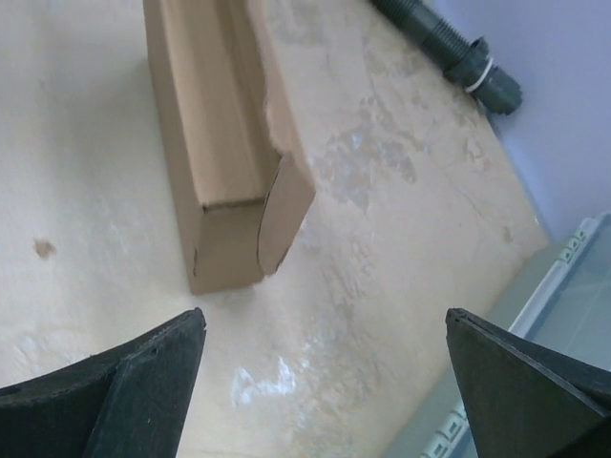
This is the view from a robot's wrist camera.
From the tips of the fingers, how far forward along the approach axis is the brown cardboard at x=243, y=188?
approx. 8.5 cm
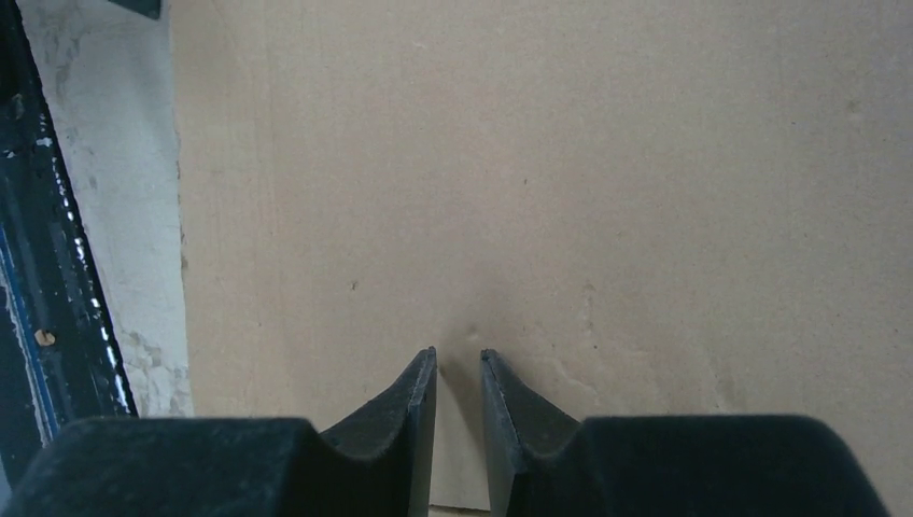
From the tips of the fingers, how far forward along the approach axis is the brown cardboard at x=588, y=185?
approx. 3.2 cm
